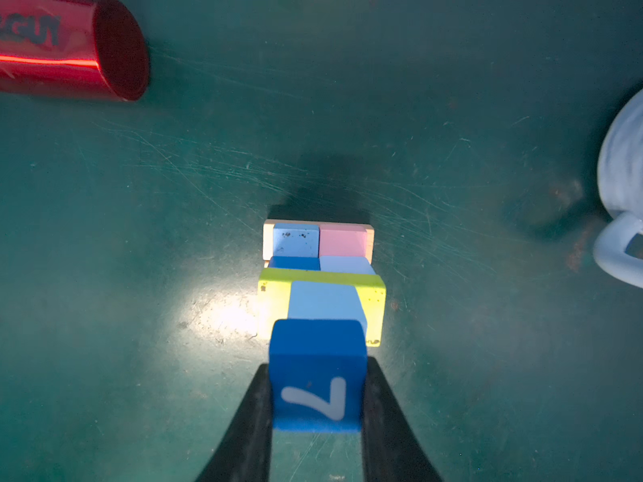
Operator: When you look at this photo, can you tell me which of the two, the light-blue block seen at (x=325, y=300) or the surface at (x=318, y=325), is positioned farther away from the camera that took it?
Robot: I'd go with the light-blue block seen at (x=325, y=300).
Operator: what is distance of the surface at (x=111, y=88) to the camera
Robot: The depth is 13.4 centimetres.
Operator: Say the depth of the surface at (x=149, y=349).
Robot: Around 21.7 centimetres.
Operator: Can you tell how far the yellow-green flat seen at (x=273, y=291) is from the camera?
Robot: The camera is 12.7 centimetres from the yellow-green flat seen at (x=273, y=291).
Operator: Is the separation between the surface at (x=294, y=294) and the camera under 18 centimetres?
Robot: yes
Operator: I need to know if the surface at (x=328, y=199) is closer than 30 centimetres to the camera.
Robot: yes
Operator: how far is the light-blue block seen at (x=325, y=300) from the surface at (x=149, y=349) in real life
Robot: Just about 18.5 centimetres.
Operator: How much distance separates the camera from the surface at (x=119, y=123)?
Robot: That's 17.0 centimetres.
